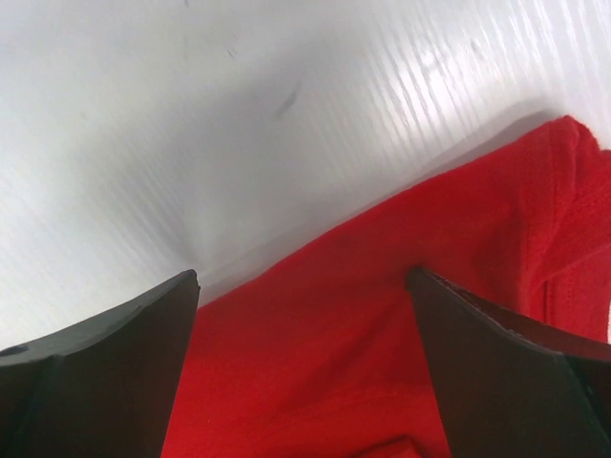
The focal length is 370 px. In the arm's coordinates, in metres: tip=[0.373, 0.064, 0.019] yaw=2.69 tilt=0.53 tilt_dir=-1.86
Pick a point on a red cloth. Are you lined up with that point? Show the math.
Red cloth: pixel (306, 364)
Going straight down, the gripper lands at: (301, 272)
Error right in the image ≈ 0.003 m
Error up in the image ≈ -0.042 m
Image right, in the arm's axes = (cos(yaw), sin(yaw)) = (cos(2.69), sin(2.69)) = (-0.900, 0.436)
Image up, in the arm's axes = (-sin(yaw), cos(yaw)) = (-0.436, -0.900)
Move = error right · image right + error up · image up = 0.003 · (-0.900, 0.436) + (-0.042) · (-0.436, -0.900) = (0.016, 0.039) m
Goal = tip + move = (0.373, 0.064) + (0.016, 0.039) = (0.389, 0.103) m
Distance to move = √(0.016² + 0.039²) = 0.042 m
Lined up (within 0.02 m)? 0.042 ≥ 0.02, so no
